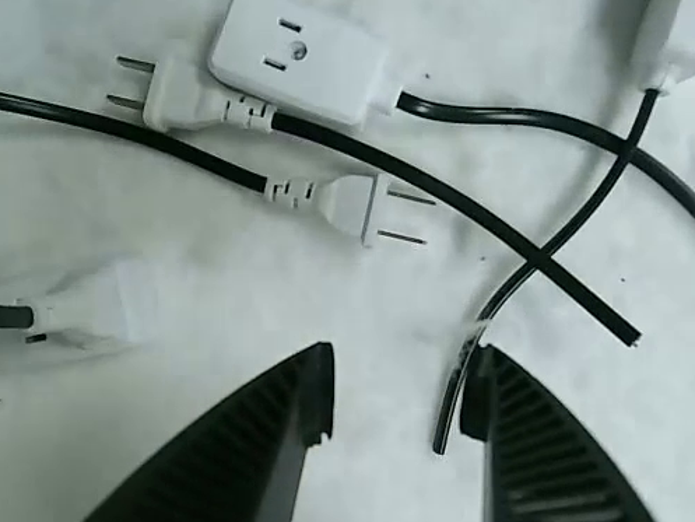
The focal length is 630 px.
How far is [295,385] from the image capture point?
4.80 inches

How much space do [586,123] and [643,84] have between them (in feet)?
0.063

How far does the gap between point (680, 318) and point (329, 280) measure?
0.370ft

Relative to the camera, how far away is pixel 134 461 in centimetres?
21.2

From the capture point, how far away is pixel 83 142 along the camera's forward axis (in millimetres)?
213

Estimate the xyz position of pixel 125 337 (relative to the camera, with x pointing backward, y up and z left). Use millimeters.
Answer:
(-212, -25, 73)

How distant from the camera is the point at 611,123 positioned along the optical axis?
198mm

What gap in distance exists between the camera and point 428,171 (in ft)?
0.665

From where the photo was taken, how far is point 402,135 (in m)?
0.203

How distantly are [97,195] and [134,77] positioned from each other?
0.131 ft

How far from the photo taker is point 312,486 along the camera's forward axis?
206 millimetres

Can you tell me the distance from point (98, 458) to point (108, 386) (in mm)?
24

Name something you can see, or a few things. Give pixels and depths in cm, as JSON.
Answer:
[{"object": "block socket", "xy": [297, 41], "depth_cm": 18.6}]

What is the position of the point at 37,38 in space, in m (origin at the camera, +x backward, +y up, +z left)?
(-0.214, 0.072, 0.101)

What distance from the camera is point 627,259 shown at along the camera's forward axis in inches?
7.78
